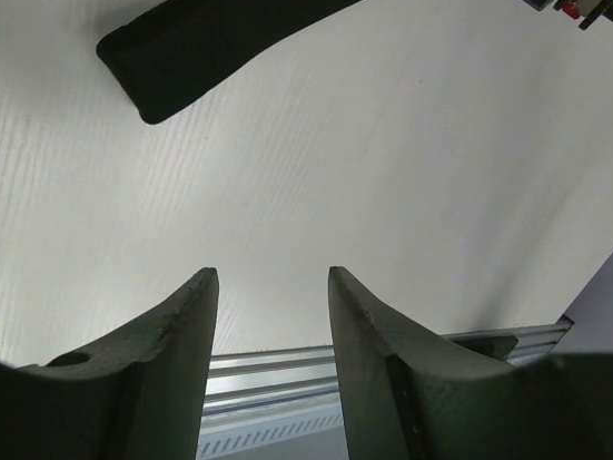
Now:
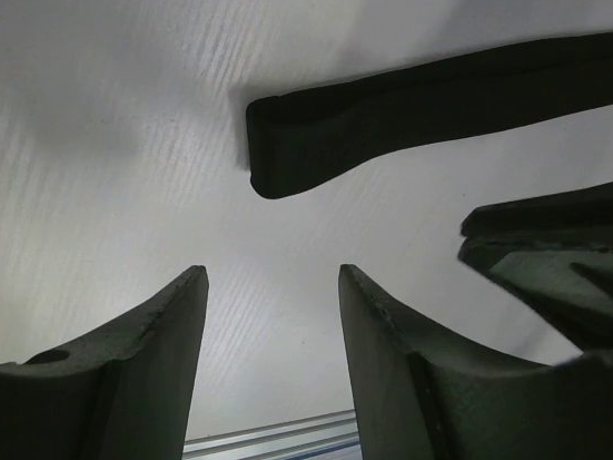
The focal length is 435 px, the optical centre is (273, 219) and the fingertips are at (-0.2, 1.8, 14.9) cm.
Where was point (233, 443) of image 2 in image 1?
[215, 370]
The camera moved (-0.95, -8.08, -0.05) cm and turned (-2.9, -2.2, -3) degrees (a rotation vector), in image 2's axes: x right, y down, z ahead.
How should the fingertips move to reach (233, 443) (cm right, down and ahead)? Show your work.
Match in image 1: (215, 370)
Lens distortion: small
Without the rotation = (215, 370) rotated by (2.9, 2.2, 3) degrees = (226, 342)
Shift in y = 342 - 443 = -101 px
Pixels from centre = 342 - 219 = 123 px
Depth = (focal length · move down - pixels from centre · move ahead) / shift = (435 · (-8.08) - 123 · (-0.05)) / (-101) = (-3514.8 - (-6.15)) / (-101) = -3508.65 / (-101) = 34.7 cm
Right of the camera ≈ -3.3 cm
Down from the camera ≈ 18.1 cm
Offset = (right, down, depth) - fingertips = (-3.3, 18.1, 34.7) - (-0.2, 1.8, 14.9) = (-3.1, 16.3, 19.8) cm
Between the fingers? no
